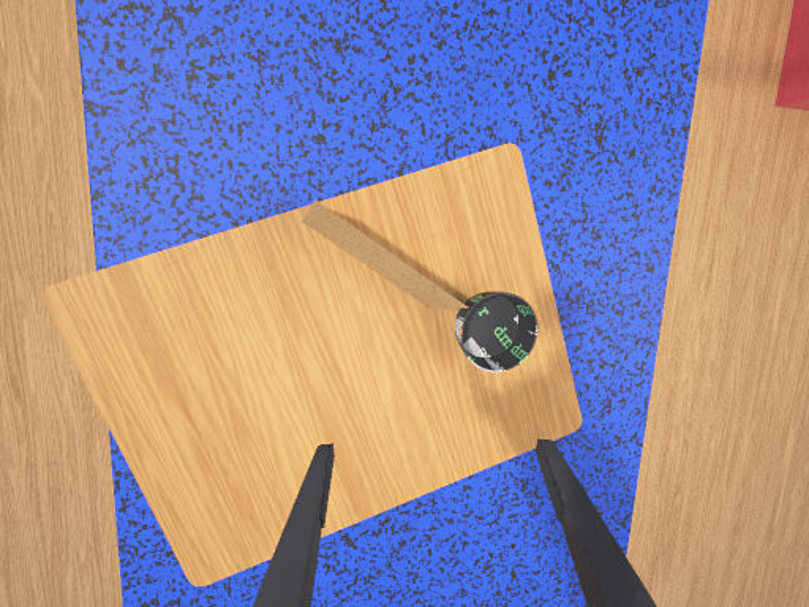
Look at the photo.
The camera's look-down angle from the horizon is 74 deg.
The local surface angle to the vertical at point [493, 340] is 90 deg.
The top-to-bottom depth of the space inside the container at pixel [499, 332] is 2.7 centimetres.
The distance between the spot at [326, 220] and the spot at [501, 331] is 19.3 centimetres.
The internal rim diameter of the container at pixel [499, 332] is 6.8 centimetres.
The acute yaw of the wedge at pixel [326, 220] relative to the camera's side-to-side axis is 35 deg.
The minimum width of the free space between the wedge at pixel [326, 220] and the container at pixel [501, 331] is 1.9 centimetres.
